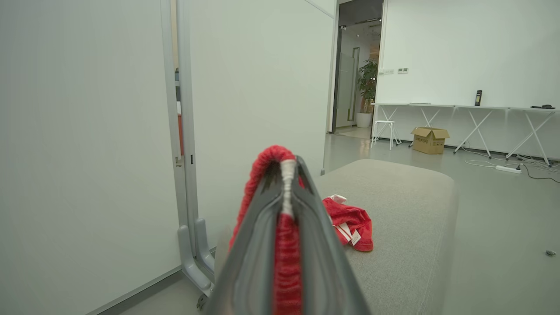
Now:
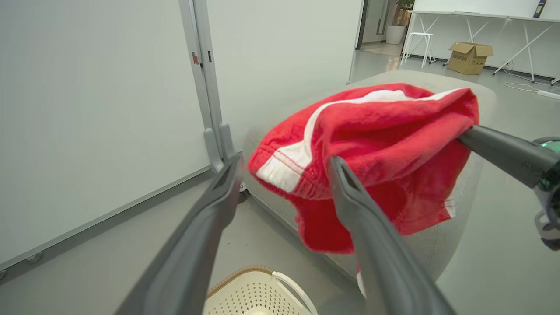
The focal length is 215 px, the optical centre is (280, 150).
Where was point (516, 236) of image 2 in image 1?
out of view
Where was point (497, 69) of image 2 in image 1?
[456, 148]
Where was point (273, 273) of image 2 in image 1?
out of view
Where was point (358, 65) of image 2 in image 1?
[334, 148]
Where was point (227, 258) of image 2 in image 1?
out of view
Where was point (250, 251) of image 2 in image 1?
out of view
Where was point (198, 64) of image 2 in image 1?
[180, 166]
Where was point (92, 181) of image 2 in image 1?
[52, 289]
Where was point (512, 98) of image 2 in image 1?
[474, 175]
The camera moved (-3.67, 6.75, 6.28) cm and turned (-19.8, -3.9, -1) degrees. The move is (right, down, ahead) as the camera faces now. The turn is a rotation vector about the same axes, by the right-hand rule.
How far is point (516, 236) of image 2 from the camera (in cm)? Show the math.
Same point in image 1: out of view, so can't triangulate
Depth ≈ 67.0 cm
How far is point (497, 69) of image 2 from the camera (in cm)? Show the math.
Same point in image 1: (456, 148)
Lens distortion: too large to triangulate
Depth ≈ 288.2 cm
